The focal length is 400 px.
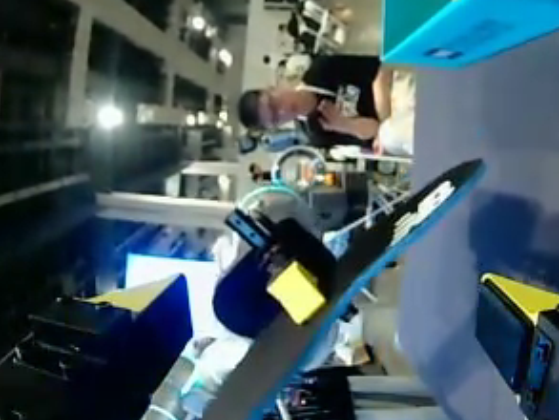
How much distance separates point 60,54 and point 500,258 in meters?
6.414

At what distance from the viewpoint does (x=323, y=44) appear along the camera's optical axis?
19.601 ft

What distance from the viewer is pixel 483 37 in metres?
0.427

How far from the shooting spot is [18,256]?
4949 mm

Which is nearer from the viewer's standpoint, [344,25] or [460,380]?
[460,380]

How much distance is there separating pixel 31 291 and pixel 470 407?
6.301 meters

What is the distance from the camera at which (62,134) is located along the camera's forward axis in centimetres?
566.6

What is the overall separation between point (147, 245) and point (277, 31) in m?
4.472

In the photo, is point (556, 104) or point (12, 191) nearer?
point (556, 104)

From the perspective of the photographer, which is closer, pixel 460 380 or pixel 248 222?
pixel 248 222

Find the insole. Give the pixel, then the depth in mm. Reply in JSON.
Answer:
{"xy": [350, 285], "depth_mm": 213}

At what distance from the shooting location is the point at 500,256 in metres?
0.509

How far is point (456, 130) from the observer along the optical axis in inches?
25.66

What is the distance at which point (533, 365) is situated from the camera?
0.074 meters

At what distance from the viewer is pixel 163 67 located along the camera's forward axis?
23.494 feet

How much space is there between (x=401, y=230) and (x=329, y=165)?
3.097 m

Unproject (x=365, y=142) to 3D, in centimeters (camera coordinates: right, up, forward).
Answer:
(37.7, 29.5, 172.0)

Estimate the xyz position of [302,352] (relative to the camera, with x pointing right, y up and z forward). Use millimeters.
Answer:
(10, -74, 200)
